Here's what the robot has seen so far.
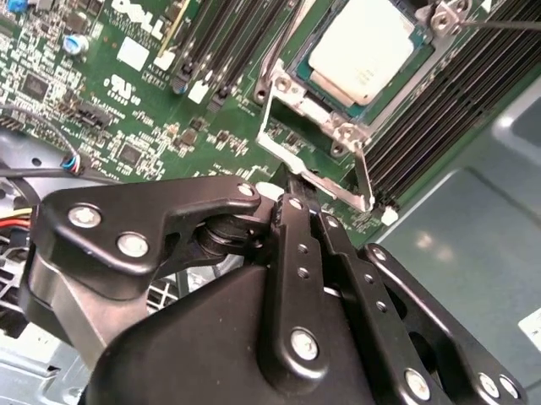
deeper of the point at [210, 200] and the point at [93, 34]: point at [93, 34]
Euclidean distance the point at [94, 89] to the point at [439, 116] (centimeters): 19
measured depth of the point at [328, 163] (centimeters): 21
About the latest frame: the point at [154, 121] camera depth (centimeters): 19
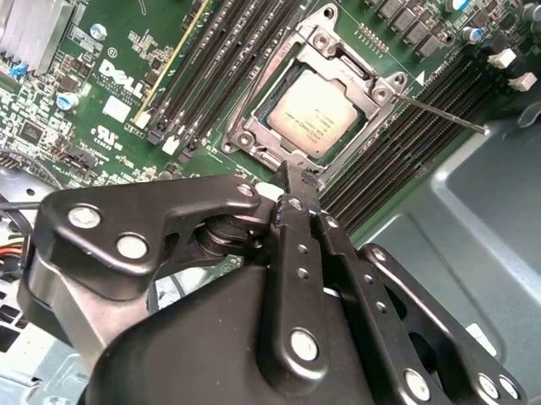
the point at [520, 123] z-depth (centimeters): 19
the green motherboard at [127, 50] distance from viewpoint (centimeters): 18
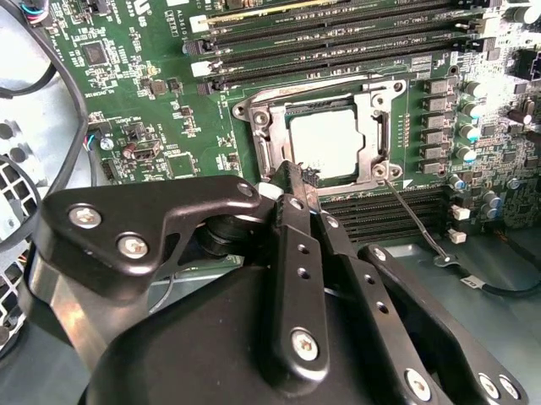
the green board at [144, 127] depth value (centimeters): 21
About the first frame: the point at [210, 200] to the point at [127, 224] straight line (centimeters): 3
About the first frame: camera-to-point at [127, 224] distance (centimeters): 7
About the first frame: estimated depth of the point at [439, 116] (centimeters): 19
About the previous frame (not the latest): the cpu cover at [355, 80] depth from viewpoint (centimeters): 19
